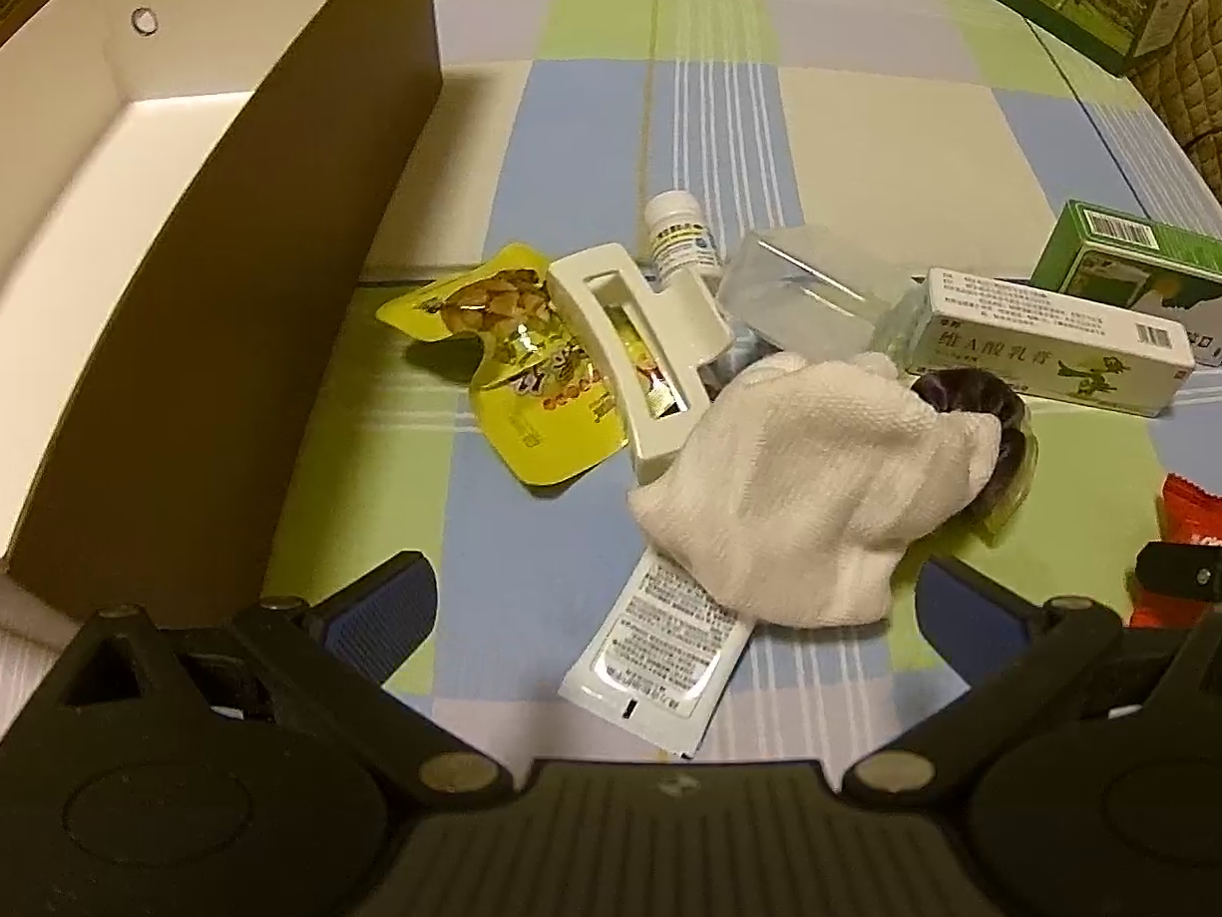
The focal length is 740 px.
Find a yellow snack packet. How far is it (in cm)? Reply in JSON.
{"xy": [544, 405], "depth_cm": 26.5}
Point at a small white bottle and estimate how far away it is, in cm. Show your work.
Location: (676, 229)
Endpoints: (650, 251), (709, 231)
Apparent size = sqrt((709 - 650)^2 + (251 - 231)^2) = 62 px
Actual size: about 2.5 cm
Distance from the camera = focal length * actual size / apparent size = 740 * 2.5 / 62 = 29.8 cm
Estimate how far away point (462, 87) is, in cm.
38.6
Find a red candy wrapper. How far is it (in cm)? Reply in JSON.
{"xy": [1203, 518], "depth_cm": 22.8}
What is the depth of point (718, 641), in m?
0.215
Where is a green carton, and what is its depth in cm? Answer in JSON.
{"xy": [1108, 256], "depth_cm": 27.4}
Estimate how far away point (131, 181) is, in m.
0.327
